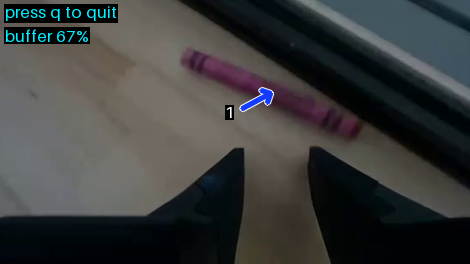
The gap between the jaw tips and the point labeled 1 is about 31mm.
